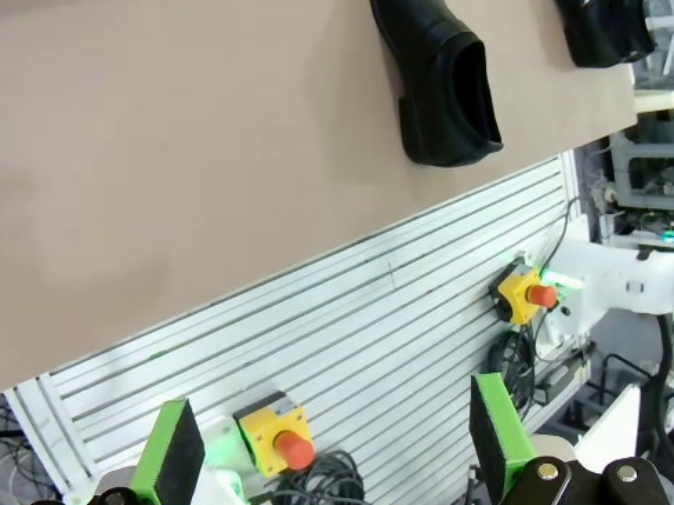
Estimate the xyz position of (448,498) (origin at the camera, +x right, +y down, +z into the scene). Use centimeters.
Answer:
(22.0, 48.2, 88.7)

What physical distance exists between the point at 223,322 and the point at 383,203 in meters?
0.240

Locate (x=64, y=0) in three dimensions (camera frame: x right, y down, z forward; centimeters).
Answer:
(-21.8, -20.3, 32.5)

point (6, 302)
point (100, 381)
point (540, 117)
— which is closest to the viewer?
point (6, 302)

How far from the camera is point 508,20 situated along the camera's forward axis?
0.612m

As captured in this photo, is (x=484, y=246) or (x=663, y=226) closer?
(x=484, y=246)

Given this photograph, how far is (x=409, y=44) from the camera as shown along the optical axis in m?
0.464

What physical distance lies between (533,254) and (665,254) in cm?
25.5

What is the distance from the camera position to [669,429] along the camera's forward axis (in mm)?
2365

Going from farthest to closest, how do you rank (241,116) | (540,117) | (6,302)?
(540,117)
(241,116)
(6,302)

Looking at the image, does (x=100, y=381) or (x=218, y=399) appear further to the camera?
(x=218, y=399)

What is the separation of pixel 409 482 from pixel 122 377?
540 mm

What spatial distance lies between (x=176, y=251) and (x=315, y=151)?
163 millimetres

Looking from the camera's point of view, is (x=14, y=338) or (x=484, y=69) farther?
(x=484, y=69)

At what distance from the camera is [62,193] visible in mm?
350

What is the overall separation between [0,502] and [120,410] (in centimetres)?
101.5

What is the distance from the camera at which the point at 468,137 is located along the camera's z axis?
0.468 meters

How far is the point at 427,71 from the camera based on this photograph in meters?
0.455

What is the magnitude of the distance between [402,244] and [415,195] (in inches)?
7.45

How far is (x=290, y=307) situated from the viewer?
0.640m

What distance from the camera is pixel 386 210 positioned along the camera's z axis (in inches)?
20.77

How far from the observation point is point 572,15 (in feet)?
2.163

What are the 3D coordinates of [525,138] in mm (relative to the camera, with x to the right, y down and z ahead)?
(261, -158, 651)
